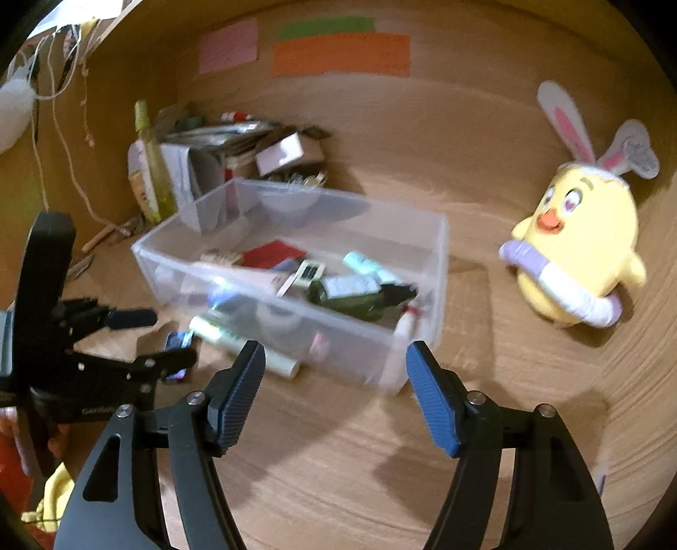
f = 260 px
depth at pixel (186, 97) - 375mm
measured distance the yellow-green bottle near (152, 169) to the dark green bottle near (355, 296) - 346mm
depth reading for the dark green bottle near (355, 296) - 194mm
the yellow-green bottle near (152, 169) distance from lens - 290mm
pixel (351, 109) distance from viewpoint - 307mm
